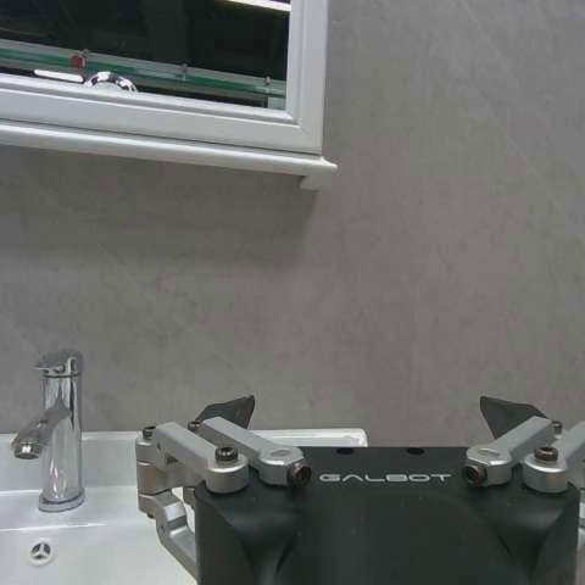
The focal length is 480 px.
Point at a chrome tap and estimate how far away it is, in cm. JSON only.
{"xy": [49, 438], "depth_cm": 51.1}
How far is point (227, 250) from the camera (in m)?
0.69
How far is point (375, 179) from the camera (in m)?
0.74
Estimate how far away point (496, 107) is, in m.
0.79
